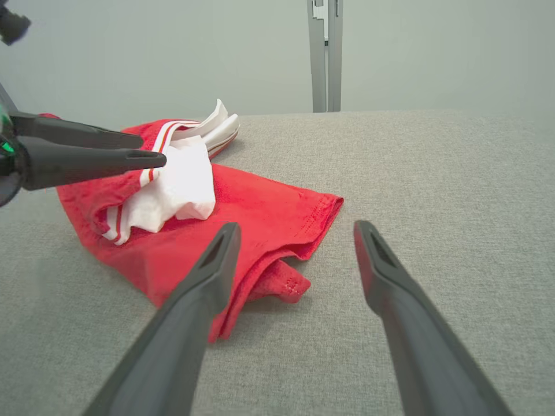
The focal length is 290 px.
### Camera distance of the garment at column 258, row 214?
I'd say 272 mm.

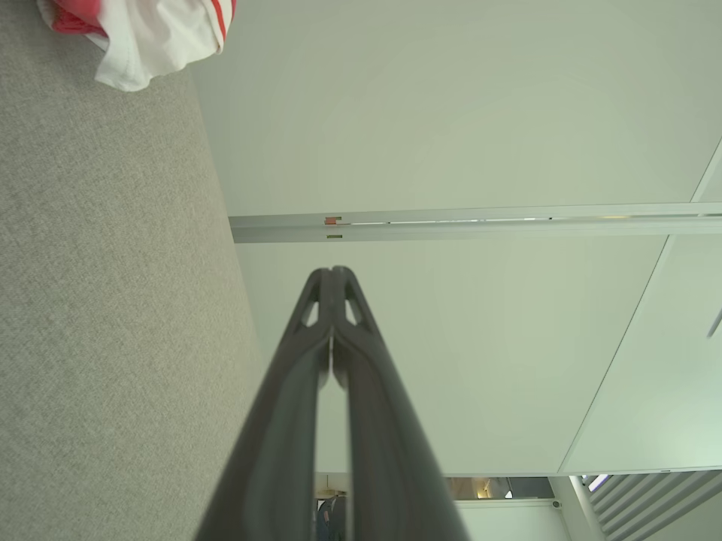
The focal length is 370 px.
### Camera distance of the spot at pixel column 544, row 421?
I'd say 1176 mm.

